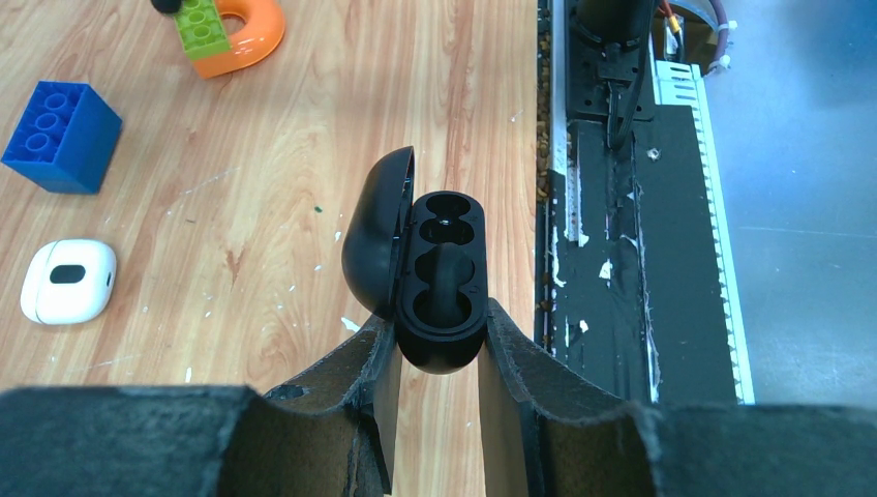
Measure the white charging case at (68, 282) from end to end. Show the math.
Real size ≈ 5.2 cm
Edge pixels: (68, 239), (68, 323)
Size in pixels = 323 - 239 = 84 px
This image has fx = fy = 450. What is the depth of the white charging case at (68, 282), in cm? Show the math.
Depth = focal length * real size / size in pixels = 450 * 5.2 / 84 = 27.9 cm
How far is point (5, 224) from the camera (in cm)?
30.1
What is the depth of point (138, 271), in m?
0.29
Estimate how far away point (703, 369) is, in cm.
28.3
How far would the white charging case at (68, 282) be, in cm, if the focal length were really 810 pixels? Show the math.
Depth = focal length * real size / size in pixels = 810 * 5.2 / 84 = 50.1 cm
